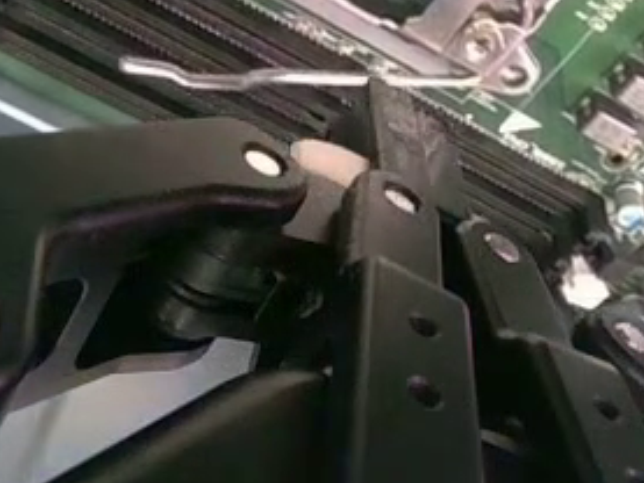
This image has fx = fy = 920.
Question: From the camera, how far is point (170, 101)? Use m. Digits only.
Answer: 0.203

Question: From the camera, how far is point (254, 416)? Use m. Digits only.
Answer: 0.082

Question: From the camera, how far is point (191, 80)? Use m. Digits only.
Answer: 0.197

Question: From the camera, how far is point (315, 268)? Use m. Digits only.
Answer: 0.113

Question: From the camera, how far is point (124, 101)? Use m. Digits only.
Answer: 0.205

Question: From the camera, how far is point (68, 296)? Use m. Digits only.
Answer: 0.095

